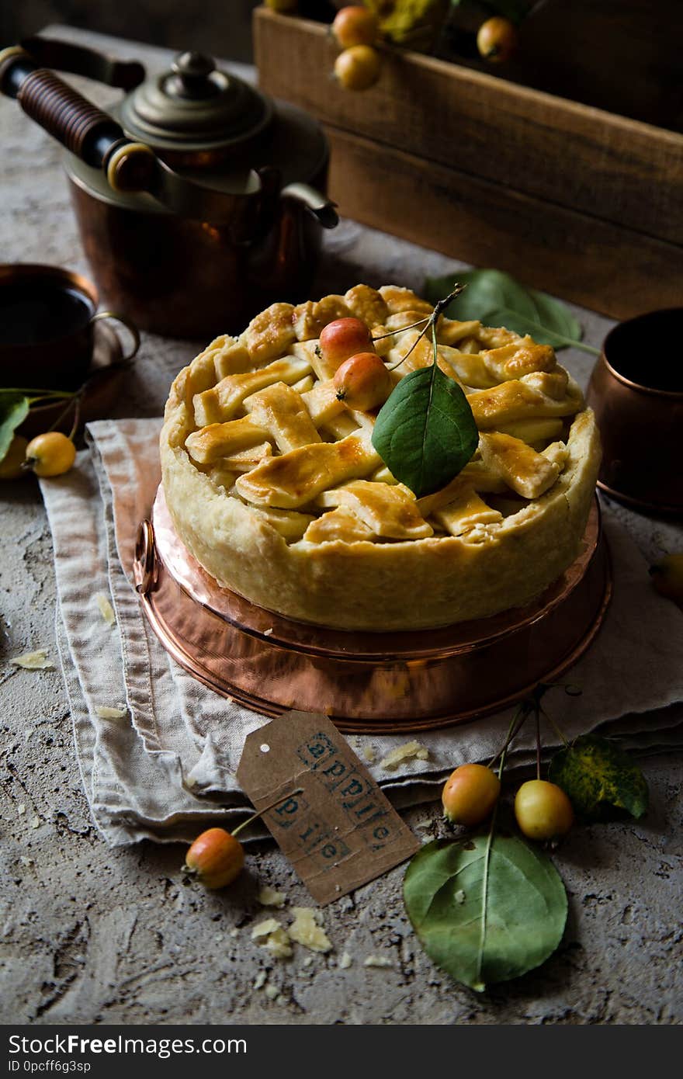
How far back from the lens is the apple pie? approx. 69.5 cm
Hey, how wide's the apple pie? approx. 19.1 cm
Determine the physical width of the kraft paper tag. approx. 4.9 cm
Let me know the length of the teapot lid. approx. 8.7 cm
